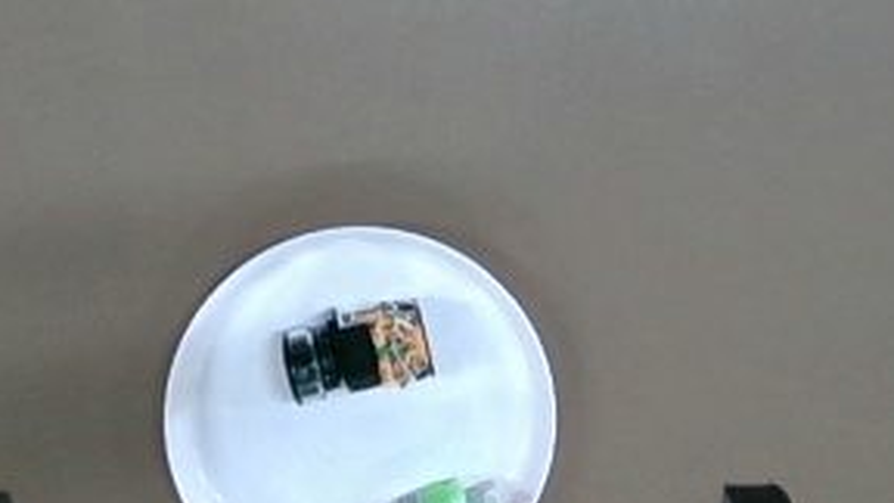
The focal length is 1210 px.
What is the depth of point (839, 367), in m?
0.59
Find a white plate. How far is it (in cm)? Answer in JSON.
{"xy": [271, 473], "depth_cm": 57.9}
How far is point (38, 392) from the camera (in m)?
0.57
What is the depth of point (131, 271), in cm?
57.5
